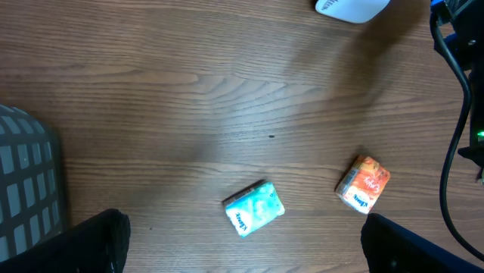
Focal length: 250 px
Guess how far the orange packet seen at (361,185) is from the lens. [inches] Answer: 14.4 inches
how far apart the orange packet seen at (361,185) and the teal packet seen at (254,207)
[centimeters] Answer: 16.6 centimeters
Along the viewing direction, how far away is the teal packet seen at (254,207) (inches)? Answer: 13.4 inches
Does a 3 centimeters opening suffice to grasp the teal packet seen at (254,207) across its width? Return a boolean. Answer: false
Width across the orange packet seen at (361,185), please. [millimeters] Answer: 56 millimeters
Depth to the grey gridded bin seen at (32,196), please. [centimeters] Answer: 23.3 centimeters
